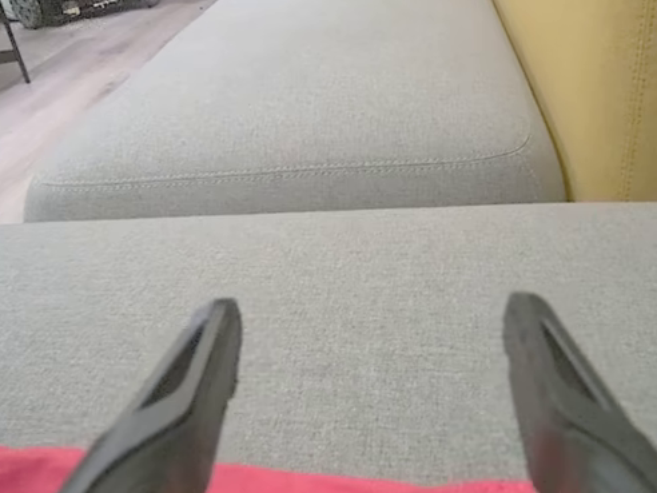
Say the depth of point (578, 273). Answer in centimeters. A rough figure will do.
36
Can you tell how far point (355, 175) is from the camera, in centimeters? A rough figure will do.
62
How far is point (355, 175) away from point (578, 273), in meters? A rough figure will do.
0.30
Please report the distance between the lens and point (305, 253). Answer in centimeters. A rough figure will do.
41
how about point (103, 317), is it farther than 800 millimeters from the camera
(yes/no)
no
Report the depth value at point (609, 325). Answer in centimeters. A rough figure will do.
31
